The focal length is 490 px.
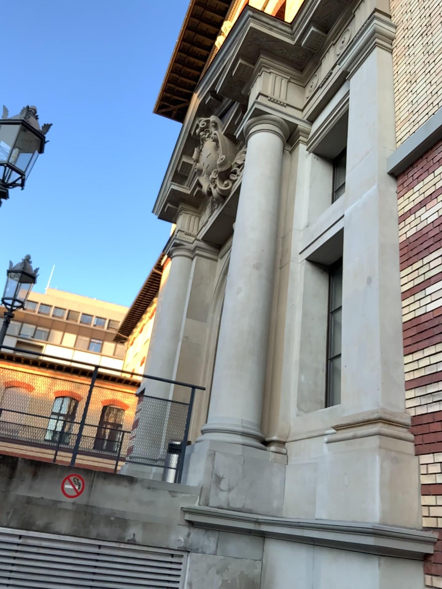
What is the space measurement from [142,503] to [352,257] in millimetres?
2975

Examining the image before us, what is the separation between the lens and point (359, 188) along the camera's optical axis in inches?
194

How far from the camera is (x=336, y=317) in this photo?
4.78m

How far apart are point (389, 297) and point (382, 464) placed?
4.56ft

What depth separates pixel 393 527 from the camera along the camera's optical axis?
10.8ft

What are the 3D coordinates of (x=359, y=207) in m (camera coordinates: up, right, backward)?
(0.79, 1.36, -4.79)

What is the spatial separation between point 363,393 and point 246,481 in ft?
5.58

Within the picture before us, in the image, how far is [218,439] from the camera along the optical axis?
16.2 ft

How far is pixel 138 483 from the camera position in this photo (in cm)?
449

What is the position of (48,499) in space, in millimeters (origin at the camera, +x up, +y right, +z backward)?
(-1794, -1461, -4176)

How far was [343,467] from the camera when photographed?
12.3 feet

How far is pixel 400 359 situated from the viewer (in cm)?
396

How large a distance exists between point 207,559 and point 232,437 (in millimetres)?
1114

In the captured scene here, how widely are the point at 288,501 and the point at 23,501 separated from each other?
2.33 m

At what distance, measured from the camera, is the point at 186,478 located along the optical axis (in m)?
4.71

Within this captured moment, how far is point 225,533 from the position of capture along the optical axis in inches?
181

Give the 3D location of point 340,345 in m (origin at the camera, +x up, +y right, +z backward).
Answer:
(-0.52, 1.11, -4.51)
